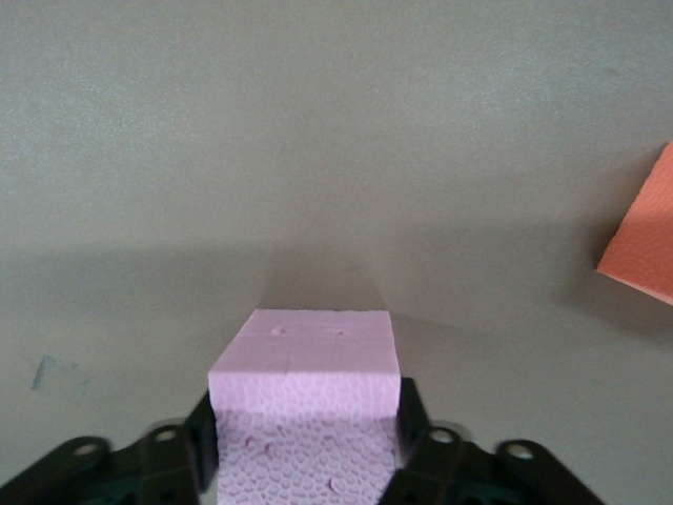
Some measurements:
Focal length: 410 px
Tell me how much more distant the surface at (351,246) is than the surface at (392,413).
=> 5.2 cm
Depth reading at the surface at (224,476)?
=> 12.8 cm
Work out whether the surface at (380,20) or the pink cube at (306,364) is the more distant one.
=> the surface at (380,20)
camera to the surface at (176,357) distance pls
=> 18.7 cm
